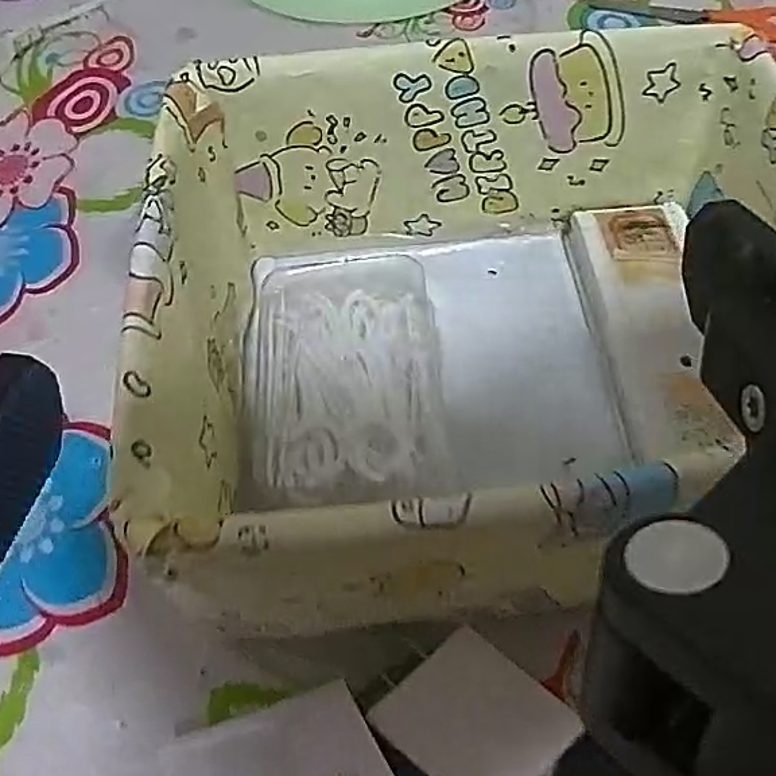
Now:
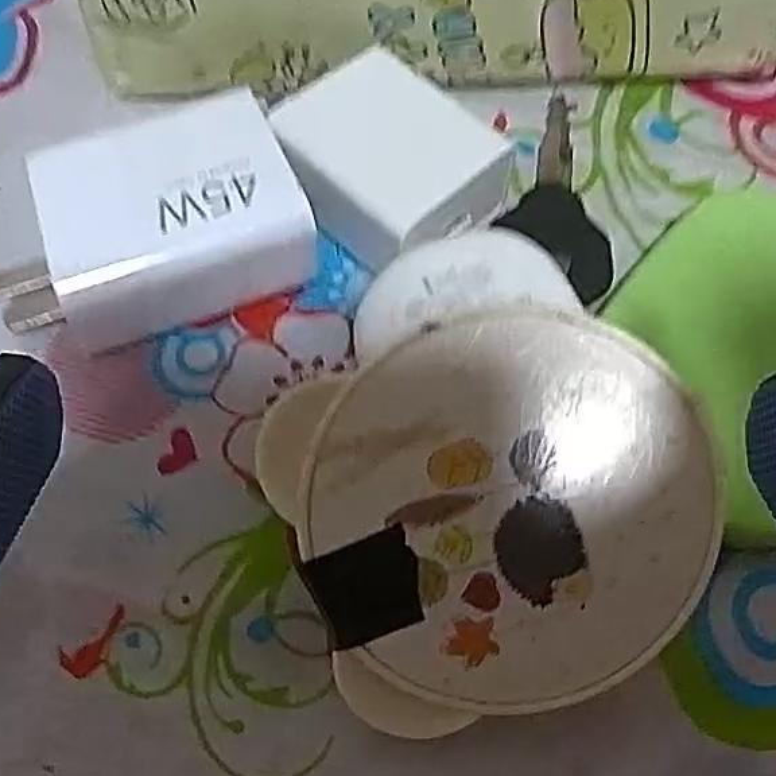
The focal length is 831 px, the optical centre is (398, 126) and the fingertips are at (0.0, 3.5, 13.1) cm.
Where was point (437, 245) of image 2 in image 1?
out of view
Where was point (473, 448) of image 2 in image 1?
out of view
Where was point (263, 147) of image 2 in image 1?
[366, 755]
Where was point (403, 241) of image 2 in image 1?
out of view
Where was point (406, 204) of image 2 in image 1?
out of view
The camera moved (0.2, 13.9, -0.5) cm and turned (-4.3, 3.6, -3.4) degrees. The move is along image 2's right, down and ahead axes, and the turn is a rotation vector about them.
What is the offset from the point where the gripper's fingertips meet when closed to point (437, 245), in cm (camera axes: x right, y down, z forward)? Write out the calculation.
Match in image 1: out of view, so can't triangulate
Depth by eye ~ 16.6 cm
Right of the camera = (x - centre x) * depth / focal length = (437 - 398) * 16.6 / 831 = 0.8 cm
Down from the camera = (y - centre y) * depth / focal length = (245 - 126) * 16.6 / 831 = 2.4 cm
From the fingertips = (right, down, depth) - fingertips = (0.8, 2.4, 16.6) - (0.0, 3.5, 13.1) = (0.8, -1.1, 3.5) cm
Between the fingers? no
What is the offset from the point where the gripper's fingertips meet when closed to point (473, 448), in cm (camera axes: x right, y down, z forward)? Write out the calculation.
Match in image 1: out of view, so can't triangulate
Depth by eye ~ 13.3 cm
Right of the camera ~ 1.3 cm
Down from the camera ~ 5.5 cm
From the fingertips = (right, down, depth) - fingertips = (1.3, 5.5, 13.3) - (0.0, 3.5, 13.1) = (1.3, 2.0, 0.2) cm
Between the fingers? no
